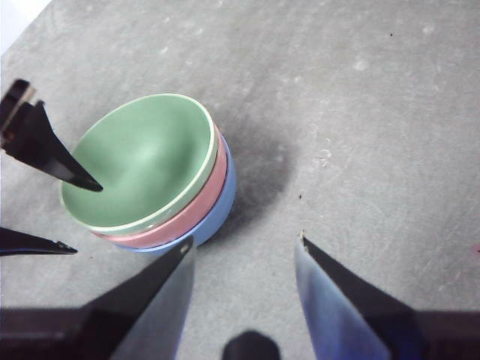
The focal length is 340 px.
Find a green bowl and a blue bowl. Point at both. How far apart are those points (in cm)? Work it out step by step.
Green bowl: at (151, 150), depth ≈ 37.7 cm
Blue bowl: at (204, 230), depth ≈ 29.6 cm
Offset across the image ≈ 10.4 cm
Depth offset = 37.7 − 29.6 = 8.1 cm
Distance = √(offset across the image² + depth offset²) = √(10.4² + 8.1²) = 13.2 cm
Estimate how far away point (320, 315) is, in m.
0.101
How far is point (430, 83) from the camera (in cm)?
36.3
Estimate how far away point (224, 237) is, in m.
0.358
